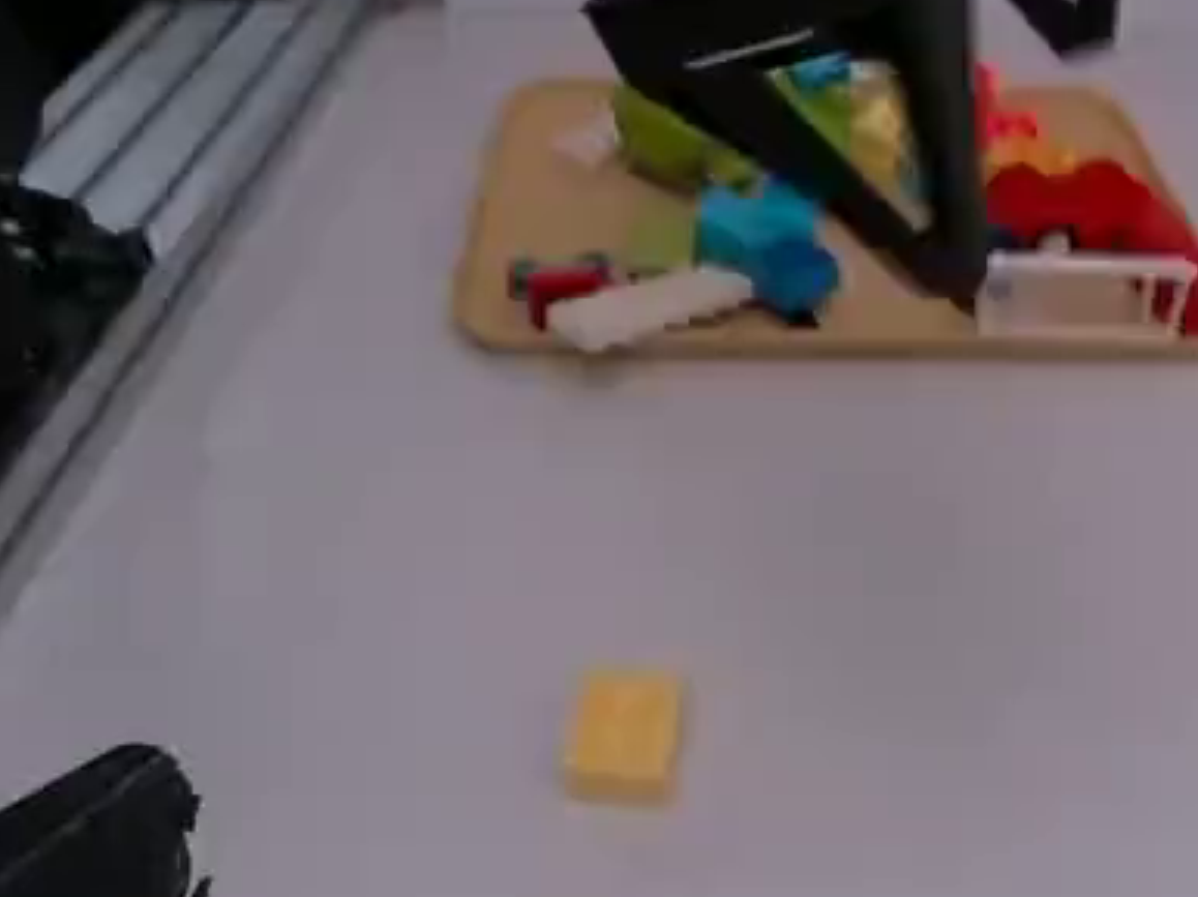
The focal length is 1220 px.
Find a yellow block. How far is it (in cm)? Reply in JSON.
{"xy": [622, 749], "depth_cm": 37.8}
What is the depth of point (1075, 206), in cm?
62.5
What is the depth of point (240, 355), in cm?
54.6
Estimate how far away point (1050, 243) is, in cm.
61.4
